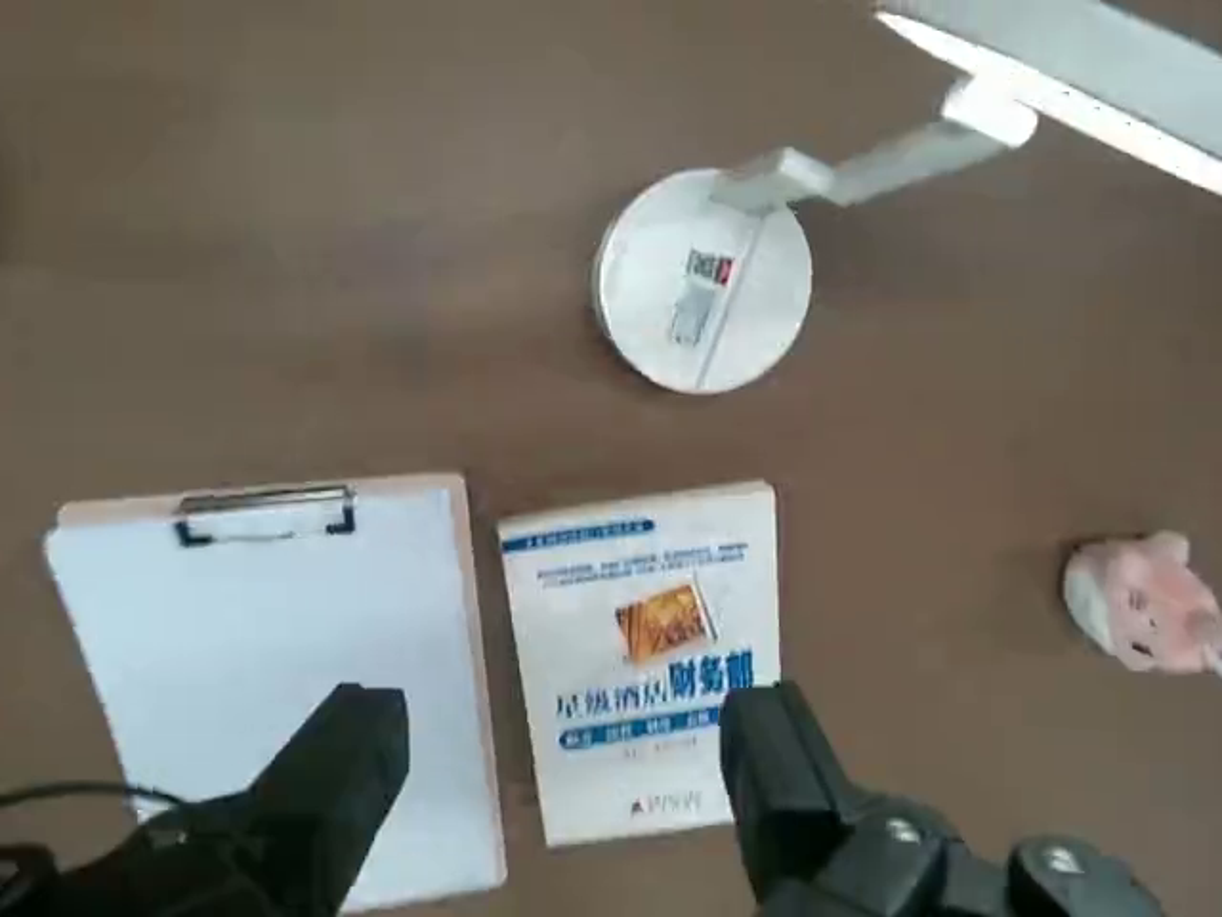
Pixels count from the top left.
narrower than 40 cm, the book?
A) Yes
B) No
A) Yes

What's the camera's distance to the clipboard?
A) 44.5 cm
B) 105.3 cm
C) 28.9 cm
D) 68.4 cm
A) 44.5 cm

